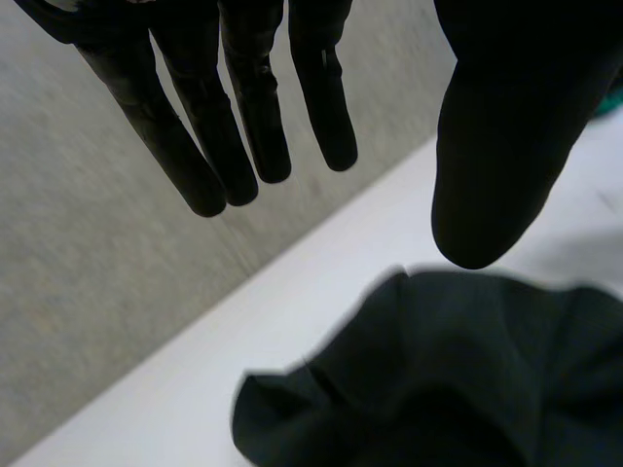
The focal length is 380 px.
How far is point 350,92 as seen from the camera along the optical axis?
0.711 metres
